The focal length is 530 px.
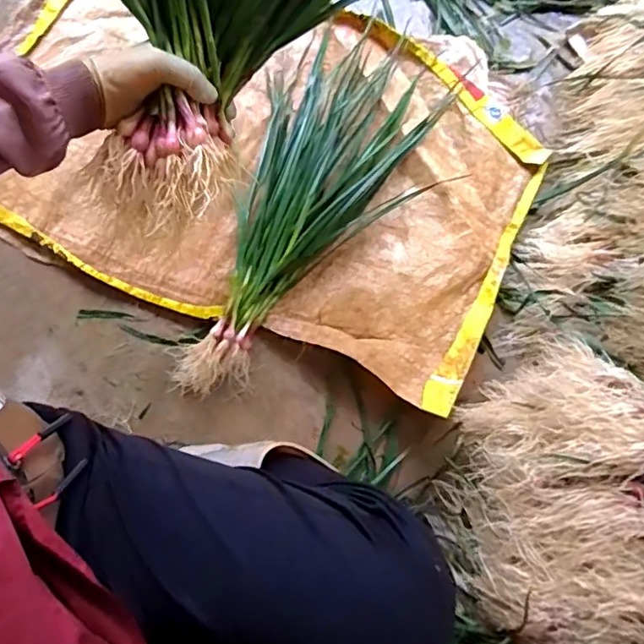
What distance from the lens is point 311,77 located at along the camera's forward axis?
0.82m

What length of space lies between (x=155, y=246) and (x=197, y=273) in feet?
0.25

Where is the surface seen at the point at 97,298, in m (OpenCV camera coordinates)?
(-0.335, -0.035, 0.757)

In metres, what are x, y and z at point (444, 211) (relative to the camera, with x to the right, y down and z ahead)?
(0.178, -0.165, 0.792)

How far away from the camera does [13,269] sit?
743mm

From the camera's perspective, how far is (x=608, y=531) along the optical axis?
0.53 meters

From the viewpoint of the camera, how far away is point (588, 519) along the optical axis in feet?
1.74

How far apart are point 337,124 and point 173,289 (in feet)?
1.18

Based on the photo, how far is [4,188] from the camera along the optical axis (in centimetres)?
75.1

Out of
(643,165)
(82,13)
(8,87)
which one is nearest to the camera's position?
(8,87)

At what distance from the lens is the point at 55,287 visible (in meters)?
0.75

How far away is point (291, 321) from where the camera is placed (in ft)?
2.48

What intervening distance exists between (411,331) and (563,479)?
0.27 meters

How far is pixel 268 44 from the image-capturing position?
448 mm

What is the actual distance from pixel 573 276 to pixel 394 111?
1.143ft

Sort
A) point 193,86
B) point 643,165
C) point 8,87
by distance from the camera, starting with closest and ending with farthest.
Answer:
point 8,87 < point 193,86 < point 643,165

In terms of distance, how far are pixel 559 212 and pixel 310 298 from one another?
0.40 metres

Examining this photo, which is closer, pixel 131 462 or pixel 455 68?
pixel 131 462

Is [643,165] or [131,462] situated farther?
[643,165]

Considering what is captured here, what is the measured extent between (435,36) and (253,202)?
1.369 ft

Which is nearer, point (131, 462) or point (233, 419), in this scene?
point (131, 462)

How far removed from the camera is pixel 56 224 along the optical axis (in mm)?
743

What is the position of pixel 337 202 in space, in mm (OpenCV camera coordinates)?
(21, -175, 758)
